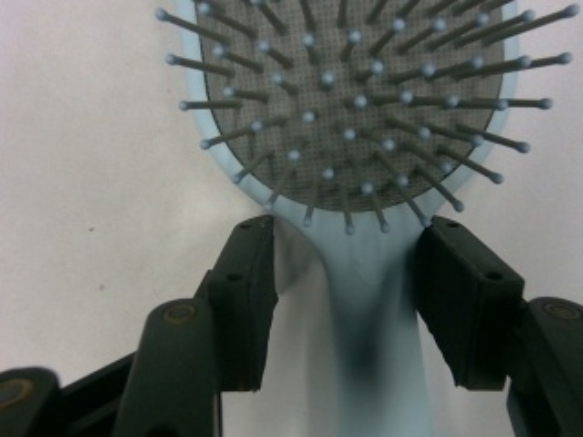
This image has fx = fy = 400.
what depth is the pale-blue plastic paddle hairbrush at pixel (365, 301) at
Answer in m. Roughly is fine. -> 0.08
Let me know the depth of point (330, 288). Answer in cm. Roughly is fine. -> 9
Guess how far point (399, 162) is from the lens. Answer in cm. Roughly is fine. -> 8
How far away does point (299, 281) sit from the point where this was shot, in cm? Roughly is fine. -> 11
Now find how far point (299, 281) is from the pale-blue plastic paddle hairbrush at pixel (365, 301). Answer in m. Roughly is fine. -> 0.03
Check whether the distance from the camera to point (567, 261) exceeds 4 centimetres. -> Yes.
